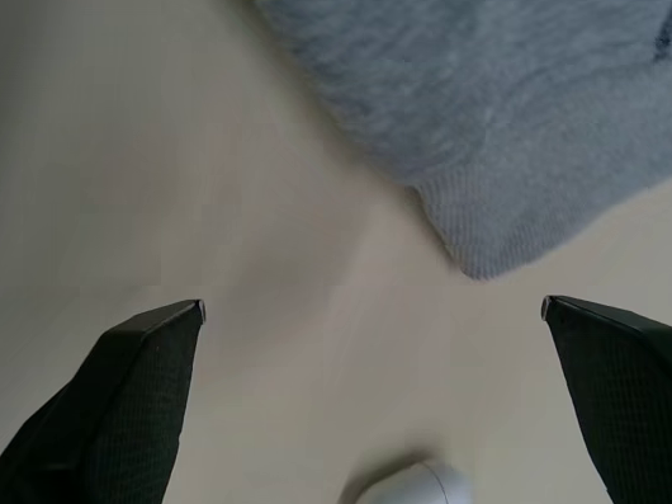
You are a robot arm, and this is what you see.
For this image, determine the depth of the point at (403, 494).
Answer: Approximately 181 mm
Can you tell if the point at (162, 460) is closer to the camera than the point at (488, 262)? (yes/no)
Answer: Yes
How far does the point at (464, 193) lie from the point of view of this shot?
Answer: Approximately 150 mm
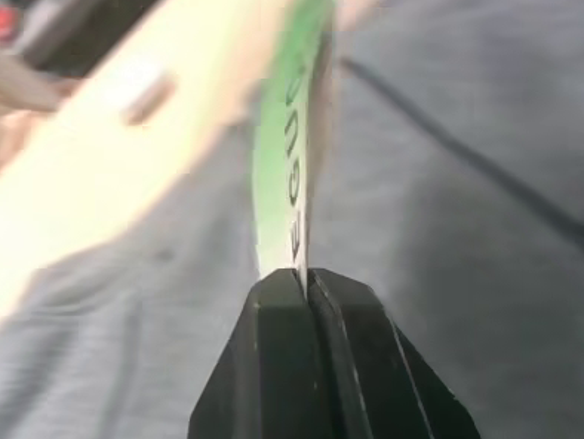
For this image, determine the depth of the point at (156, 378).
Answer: Approximately 234 mm
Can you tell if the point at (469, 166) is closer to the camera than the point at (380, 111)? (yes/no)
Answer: Yes
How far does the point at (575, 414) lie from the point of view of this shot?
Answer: Approximately 143 mm
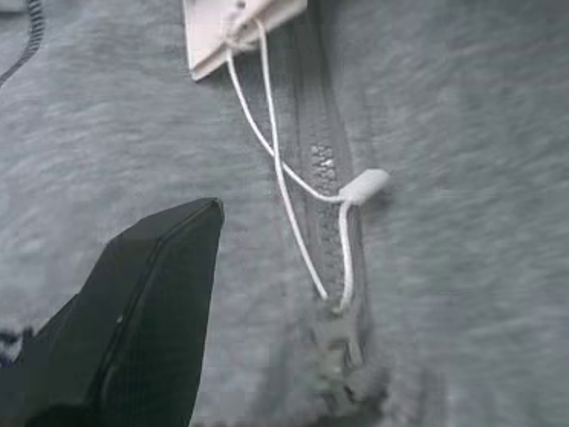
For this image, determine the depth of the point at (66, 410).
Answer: Approximately 59 mm
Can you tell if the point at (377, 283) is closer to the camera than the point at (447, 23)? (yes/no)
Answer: Yes
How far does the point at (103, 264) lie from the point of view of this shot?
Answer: Approximately 77 mm
